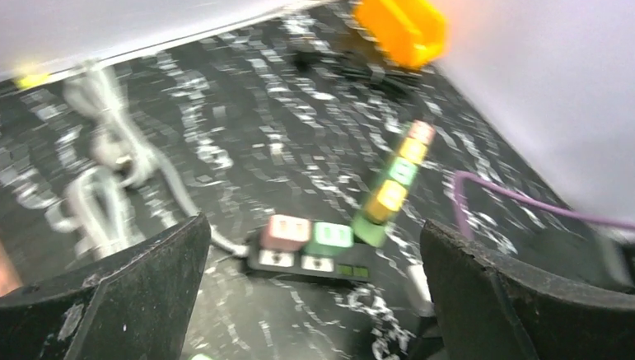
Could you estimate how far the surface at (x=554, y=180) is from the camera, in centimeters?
73.8
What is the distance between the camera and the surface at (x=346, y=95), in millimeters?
611
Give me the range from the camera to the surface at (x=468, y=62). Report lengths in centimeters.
76.2
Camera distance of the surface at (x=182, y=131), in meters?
0.458
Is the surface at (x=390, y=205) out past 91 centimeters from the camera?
nope
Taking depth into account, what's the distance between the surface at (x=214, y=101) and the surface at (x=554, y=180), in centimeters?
69.3
